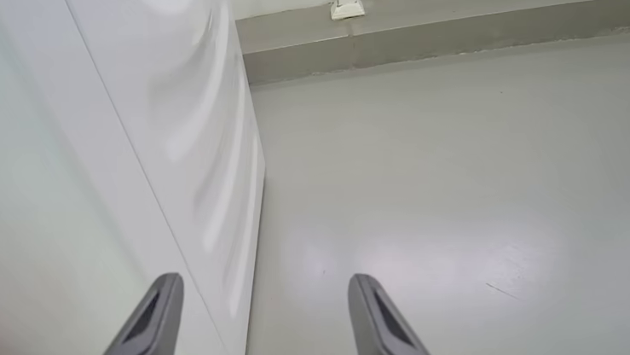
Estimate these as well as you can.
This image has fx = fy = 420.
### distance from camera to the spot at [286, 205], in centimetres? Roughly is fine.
67 cm.

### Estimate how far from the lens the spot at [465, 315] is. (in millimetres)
481 mm.

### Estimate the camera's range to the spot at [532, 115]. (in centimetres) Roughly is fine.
80 cm.

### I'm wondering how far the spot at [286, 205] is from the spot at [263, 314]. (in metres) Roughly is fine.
0.21 m.

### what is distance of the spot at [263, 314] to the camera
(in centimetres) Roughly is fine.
50 cm.

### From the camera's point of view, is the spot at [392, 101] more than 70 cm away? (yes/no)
Yes.

